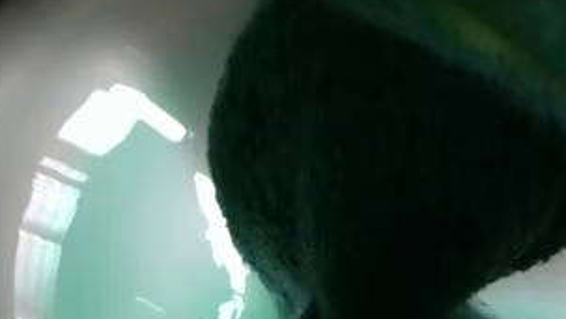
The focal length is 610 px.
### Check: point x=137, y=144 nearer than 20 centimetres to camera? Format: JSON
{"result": true}

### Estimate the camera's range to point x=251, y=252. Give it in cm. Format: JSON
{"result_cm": 11.4}

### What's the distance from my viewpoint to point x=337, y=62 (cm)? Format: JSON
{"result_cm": 9.0}

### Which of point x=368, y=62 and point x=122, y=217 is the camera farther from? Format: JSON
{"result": "point x=122, y=217"}

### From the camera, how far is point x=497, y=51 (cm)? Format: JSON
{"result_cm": 9.2}

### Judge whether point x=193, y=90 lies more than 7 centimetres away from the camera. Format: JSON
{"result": true}

